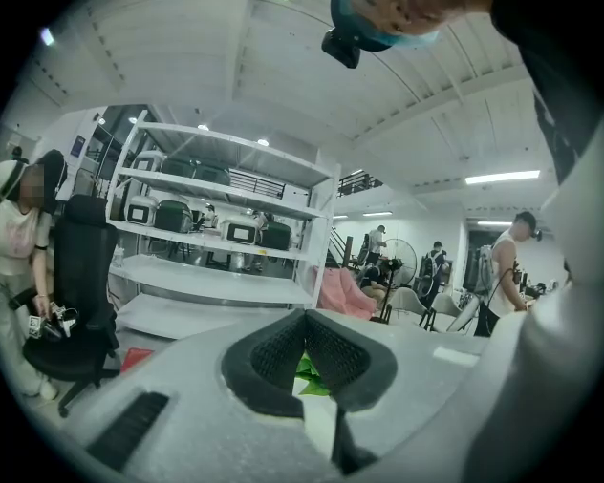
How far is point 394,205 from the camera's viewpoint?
4.500 metres

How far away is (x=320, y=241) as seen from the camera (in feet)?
5.885

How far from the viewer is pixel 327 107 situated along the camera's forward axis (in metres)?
1.500

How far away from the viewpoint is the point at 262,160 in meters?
1.292

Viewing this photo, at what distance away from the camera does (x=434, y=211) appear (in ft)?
11.067

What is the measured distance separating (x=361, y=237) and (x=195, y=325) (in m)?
5.827

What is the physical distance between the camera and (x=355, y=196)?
4.885m

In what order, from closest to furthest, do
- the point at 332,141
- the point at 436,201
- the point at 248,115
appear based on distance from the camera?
the point at 248,115 < the point at 332,141 < the point at 436,201

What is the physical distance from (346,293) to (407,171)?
2.796 metres

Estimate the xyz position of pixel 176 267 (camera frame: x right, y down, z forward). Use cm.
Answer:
(-130.8, 27.9, 122.4)

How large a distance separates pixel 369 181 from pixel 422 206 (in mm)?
2218

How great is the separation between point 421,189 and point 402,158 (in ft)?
4.078

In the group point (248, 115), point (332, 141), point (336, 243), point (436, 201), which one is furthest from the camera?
point (336, 243)

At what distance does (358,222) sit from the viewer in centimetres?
591.0

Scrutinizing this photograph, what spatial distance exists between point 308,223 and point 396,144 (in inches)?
79.07

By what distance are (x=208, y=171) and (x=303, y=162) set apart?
831mm

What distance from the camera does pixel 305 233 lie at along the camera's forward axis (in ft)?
6.156

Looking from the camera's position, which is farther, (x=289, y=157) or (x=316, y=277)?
(x=316, y=277)

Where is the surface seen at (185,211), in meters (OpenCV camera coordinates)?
(-1.000, -0.255, 1.039)

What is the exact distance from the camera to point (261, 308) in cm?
179.1

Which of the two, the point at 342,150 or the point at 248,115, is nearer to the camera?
the point at 248,115

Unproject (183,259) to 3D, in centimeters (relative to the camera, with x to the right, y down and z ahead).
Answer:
(-262.7, 40.0, 267.2)

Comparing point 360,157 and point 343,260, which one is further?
point 343,260
